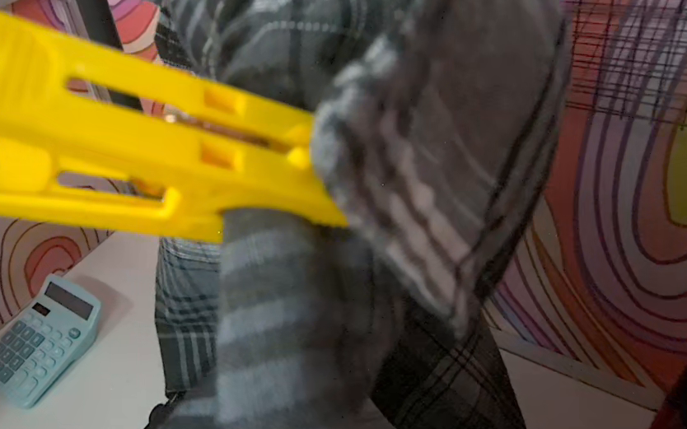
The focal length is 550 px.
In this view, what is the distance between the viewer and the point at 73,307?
696mm

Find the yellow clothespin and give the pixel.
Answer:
(105, 142)

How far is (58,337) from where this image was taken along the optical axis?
2.204 ft

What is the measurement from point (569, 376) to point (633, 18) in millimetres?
346

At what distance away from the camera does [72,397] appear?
63.2 centimetres

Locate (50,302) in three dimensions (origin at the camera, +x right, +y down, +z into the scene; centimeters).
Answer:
(-39.7, 11.1, 70.8)

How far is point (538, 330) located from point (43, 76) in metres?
0.672

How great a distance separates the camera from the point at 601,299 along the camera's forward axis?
0.608 meters

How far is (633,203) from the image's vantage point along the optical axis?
53.6 centimetres

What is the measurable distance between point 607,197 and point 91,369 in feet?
1.964

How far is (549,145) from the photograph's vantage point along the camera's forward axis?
105mm

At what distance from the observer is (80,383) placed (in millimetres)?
648

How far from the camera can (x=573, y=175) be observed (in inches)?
21.77

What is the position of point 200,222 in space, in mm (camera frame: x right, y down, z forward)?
(-22, 1, 83)
